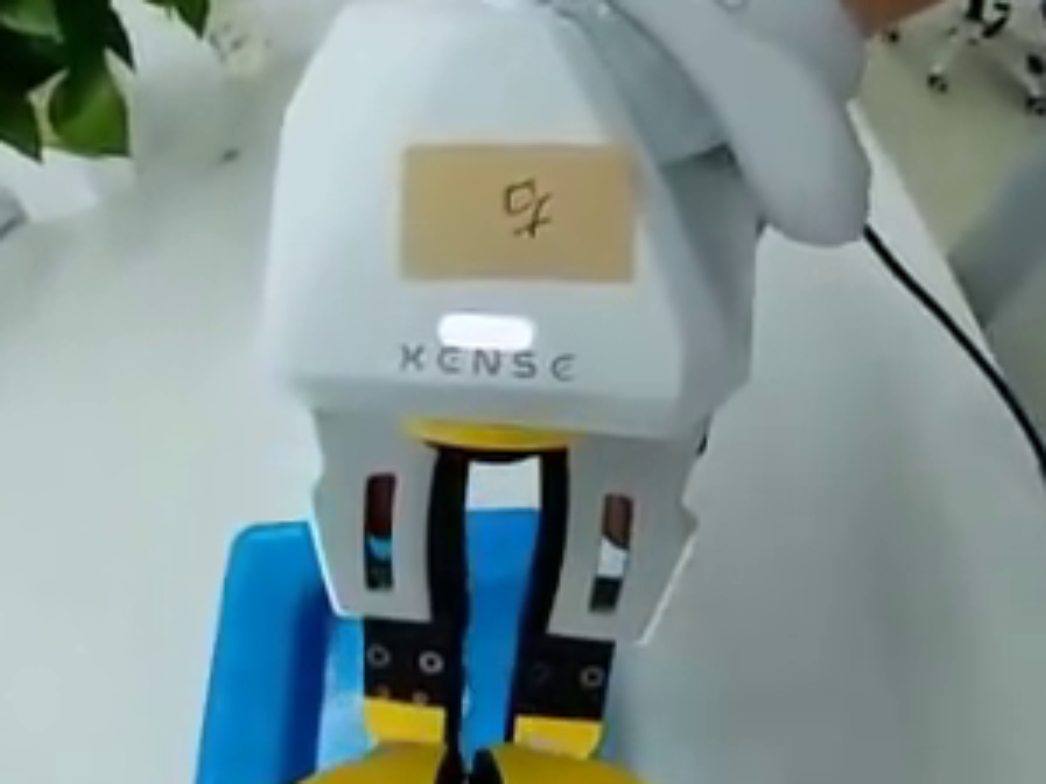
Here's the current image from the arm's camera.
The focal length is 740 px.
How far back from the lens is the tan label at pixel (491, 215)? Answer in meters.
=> The depth is 0.079 meters.
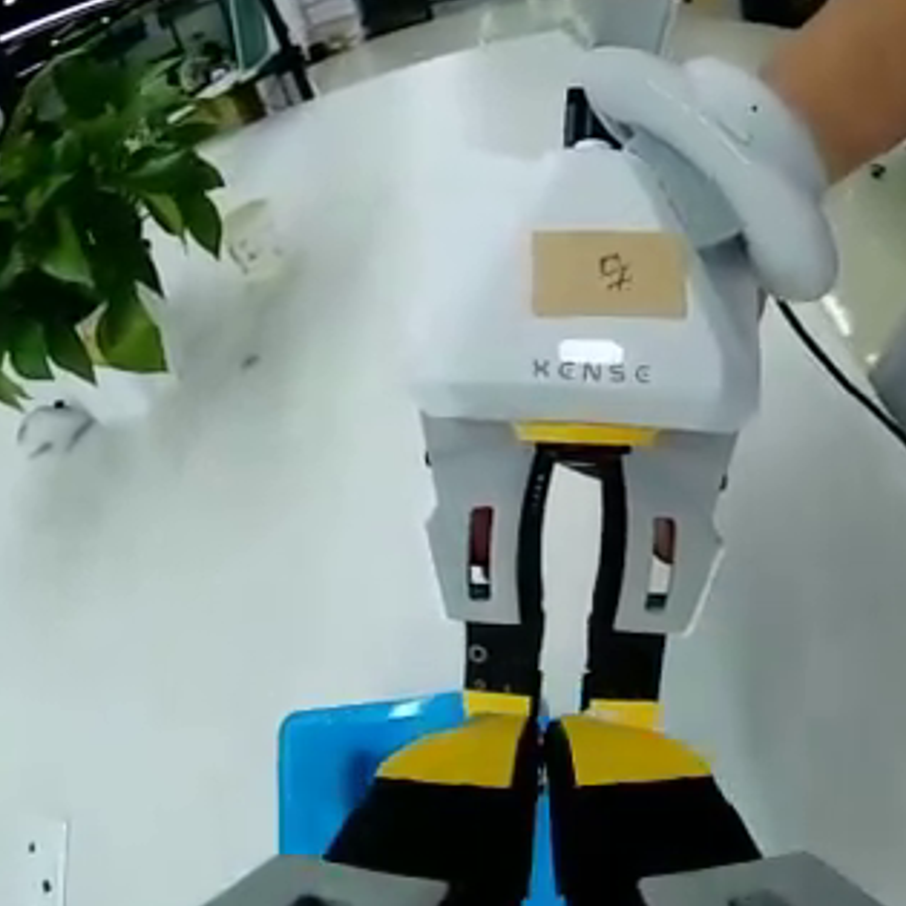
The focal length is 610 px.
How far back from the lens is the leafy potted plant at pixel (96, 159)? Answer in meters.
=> The depth is 0.344 meters.
